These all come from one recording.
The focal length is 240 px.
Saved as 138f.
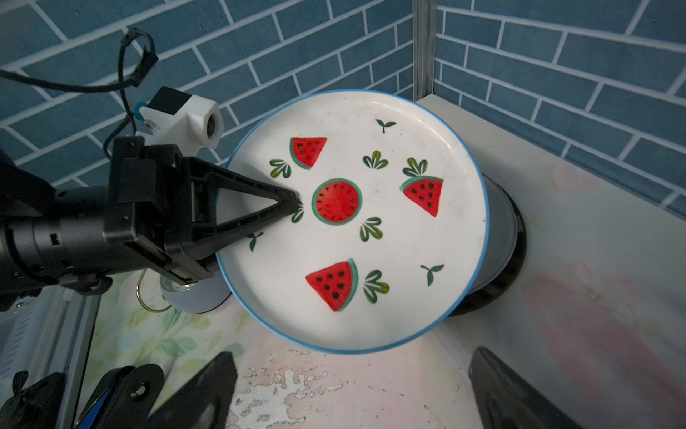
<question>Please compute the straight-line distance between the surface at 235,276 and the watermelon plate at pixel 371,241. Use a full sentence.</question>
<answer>The watermelon plate at pixel 371,241 lies at a distance from the surface at 235,276 of about 100mm.</answer>
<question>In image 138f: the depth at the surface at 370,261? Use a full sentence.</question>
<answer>The z-distance from the camera to the surface at 370,261 is 180mm.</answer>
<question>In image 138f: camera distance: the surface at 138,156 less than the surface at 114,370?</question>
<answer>Yes.</answer>
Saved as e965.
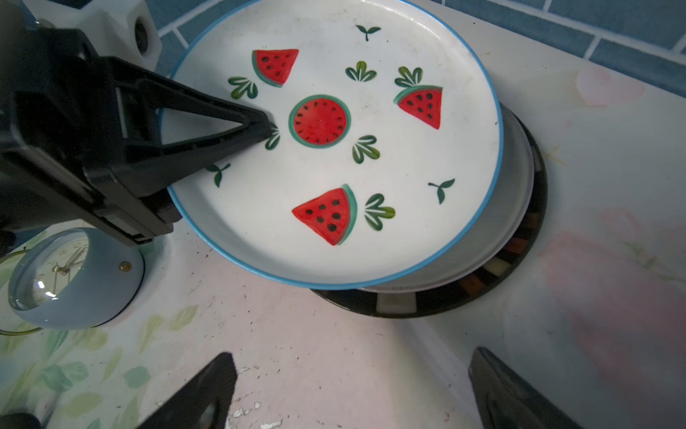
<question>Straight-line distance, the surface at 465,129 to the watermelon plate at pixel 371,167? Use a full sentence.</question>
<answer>The surface at 465,129 and the watermelon plate at pixel 371,167 sit about 66mm from each other.</answer>
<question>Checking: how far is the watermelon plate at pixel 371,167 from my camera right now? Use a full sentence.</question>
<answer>The distance from the camera to the watermelon plate at pixel 371,167 is 154mm.</answer>
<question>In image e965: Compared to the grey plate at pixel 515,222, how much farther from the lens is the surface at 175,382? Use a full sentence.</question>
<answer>Along the viewing axis, the surface at 175,382 lies beyond the grey plate at pixel 515,222 by 38mm.</answer>
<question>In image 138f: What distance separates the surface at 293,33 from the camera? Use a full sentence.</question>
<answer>The depth of the surface at 293,33 is 396mm.</answer>
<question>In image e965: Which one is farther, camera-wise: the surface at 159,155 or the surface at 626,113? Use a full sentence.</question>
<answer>Ranking the surface at 159,155 and the surface at 626,113 by depth, the farther comes out as the surface at 626,113.</answer>
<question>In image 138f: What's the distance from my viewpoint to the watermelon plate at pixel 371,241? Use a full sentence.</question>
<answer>Seen from the camera, the watermelon plate at pixel 371,241 lies at a depth of 185mm.</answer>
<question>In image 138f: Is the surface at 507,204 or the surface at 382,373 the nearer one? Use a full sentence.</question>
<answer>Checking the surface at 507,204 against the surface at 382,373, the one with less depth is the surface at 382,373.</answer>
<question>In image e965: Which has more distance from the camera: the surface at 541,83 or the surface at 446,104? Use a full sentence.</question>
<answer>Given the surface at 446,104 and the surface at 541,83, the farther one from the lens is the surface at 541,83.</answer>
